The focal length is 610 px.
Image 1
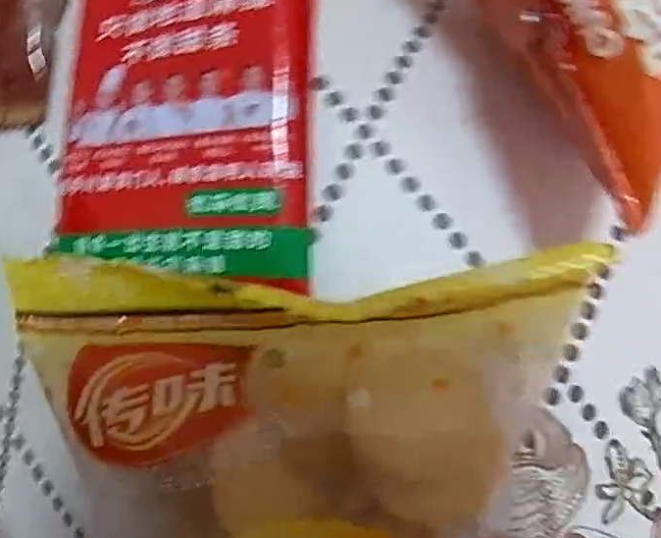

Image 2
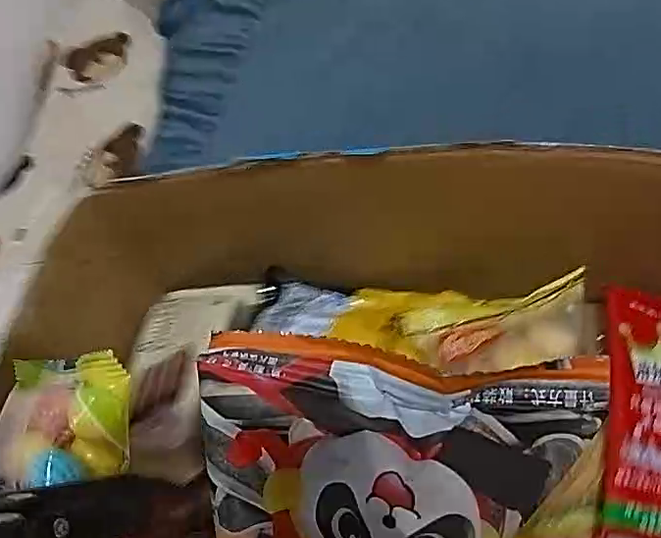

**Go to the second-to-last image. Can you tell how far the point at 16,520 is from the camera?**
That's 115 millimetres.

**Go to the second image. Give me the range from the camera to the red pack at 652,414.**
About 242 millimetres from the camera.

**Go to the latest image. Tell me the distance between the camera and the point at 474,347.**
I'd say 263 millimetres.

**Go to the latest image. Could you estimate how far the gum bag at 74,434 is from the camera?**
Approximately 193 millimetres.

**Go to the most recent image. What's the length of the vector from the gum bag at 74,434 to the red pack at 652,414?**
Roughly 242 millimetres in a straight line.

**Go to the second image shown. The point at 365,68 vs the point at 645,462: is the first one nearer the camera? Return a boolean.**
false

